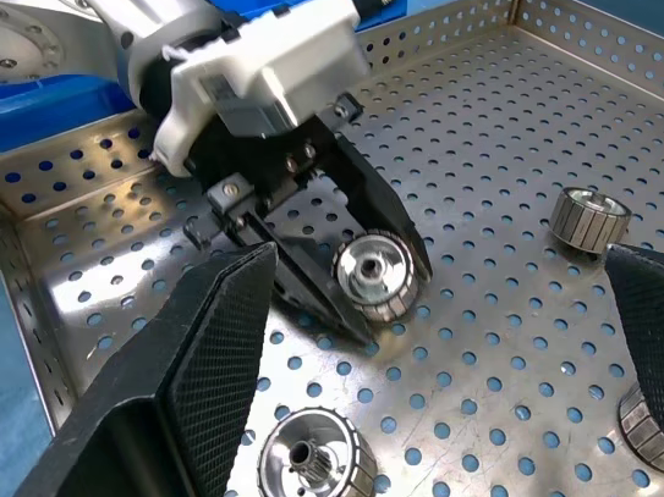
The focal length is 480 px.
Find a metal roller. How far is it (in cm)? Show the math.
Pixel: (588, 220)
Edge pixels: (555, 207), (622, 234)
Apparent size = √((622 − 555)² + (234 − 207)²) = 72 px
Physical size ≈ 3.5 cm
Depth = focal length × physical size / apparent size = 480 × 3.5 / 72 = 23.3 cm
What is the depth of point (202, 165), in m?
0.193
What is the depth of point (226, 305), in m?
0.075
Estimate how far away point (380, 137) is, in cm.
30.3
